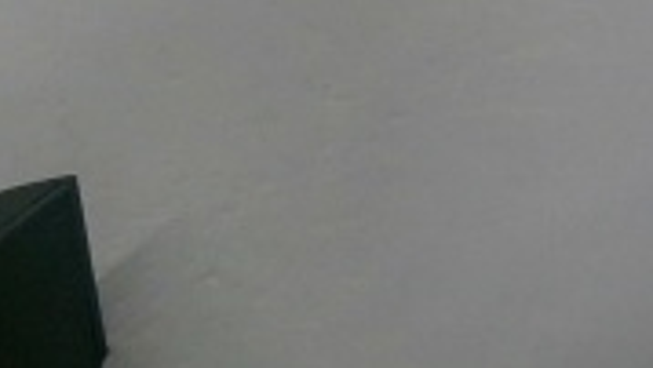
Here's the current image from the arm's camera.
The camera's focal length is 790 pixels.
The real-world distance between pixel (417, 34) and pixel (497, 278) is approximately 1.6 in.
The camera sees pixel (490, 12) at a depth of 4.6 in.
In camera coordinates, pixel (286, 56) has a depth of 4.6 in.
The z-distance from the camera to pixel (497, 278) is 3.9 in.
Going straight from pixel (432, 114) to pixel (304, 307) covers 1.3 in.
